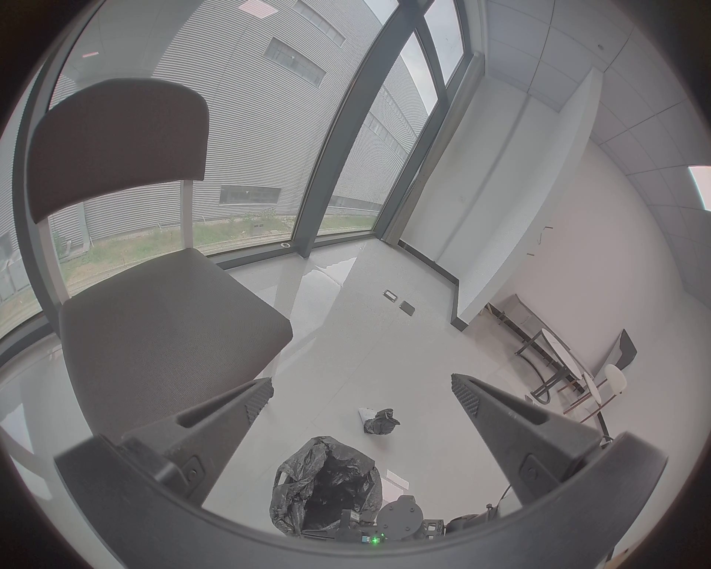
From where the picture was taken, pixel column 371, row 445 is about 23.2 inches away.
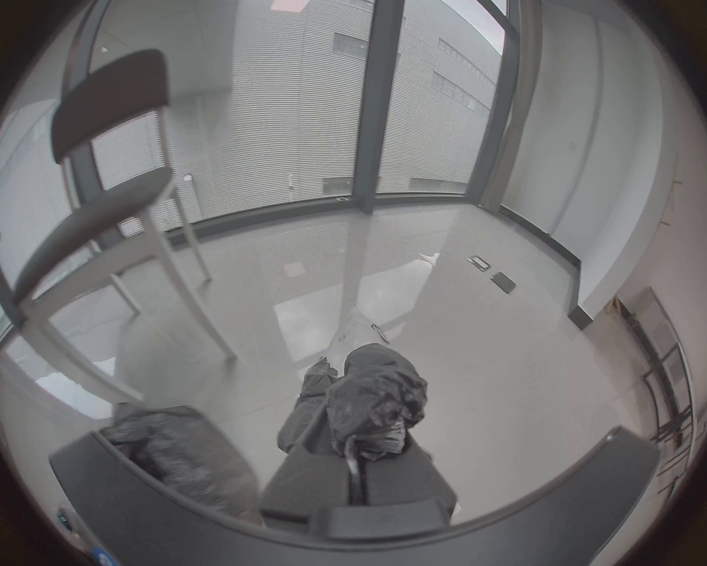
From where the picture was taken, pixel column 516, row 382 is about 17.9 inches away.
